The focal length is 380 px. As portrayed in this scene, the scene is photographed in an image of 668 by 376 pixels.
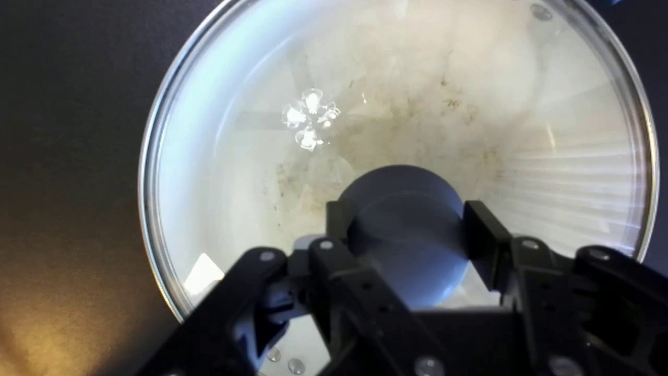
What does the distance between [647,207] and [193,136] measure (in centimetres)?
24.8

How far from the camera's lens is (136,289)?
30.4 cm

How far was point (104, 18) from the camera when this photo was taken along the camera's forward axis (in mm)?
257

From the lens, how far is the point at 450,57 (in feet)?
0.767

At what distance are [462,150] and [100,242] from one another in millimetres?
276

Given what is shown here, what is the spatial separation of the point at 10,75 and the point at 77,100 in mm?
49

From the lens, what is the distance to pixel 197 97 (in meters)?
0.206

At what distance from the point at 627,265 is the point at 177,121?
20.2 centimetres

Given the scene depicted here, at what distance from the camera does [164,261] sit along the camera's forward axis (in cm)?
21.4

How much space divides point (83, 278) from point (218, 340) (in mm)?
283

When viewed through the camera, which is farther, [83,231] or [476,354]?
[83,231]

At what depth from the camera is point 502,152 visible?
24.0 centimetres

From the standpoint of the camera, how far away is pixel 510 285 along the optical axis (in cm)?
11.9

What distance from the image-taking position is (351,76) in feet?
0.790

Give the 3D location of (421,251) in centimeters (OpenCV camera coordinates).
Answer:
(3.4, 2.5, 15.2)

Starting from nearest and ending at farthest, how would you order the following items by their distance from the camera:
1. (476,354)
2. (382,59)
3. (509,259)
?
(476,354)
(509,259)
(382,59)

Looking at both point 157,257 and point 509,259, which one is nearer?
point 509,259

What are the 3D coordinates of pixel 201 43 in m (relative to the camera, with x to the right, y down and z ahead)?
(-0.067, -0.072, 0.190)

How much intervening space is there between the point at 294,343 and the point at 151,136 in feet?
0.491

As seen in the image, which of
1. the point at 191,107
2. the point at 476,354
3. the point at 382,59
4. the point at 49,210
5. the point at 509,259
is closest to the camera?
the point at 476,354

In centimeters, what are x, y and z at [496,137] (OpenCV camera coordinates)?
(10.0, -3.2, 24.0)

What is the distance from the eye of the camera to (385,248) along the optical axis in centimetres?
15.3

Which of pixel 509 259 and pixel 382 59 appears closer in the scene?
pixel 509 259
